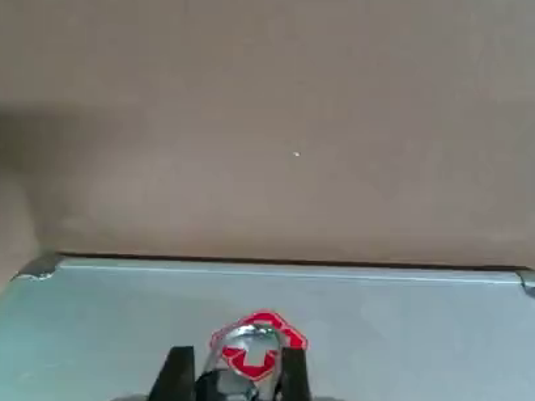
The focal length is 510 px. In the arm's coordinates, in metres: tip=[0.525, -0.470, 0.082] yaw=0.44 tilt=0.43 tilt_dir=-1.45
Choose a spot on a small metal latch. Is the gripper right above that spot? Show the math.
Small metal latch: pixel (234, 387)
Spot straight below the gripper: (244, 354)
Gap right in the image ~ 0.002 m
Gap up in the image ~ 0.009 m, ignoring height (the point only appears below the landing spot because of the viewpoint)
Image right, in the arm's axes = (cos(yaw), sin(yaw)) = (cos(0.44), sin(0.44)) = (0.905, 0.426)
Image up, in the arm's axes = (-sin(yaw), cos(yaw)) = (-0.426, 0.905)
Move = gap right * image right + gap up * image up = 0.002 * (0.905, 0.426) + 0.009 * (-0.426, 0.905) = (-0.002, 0.009) m
Goal = tip + move = (0.525, -0.470) + (-0.002, 0.009) = (0.523, -0.461) m
Distance to move = sqrt((-0.002)**2 + 0.009**2) = 0.009 m
Lined up (within 0.02 m)? 0.009 < 0.02, so yes
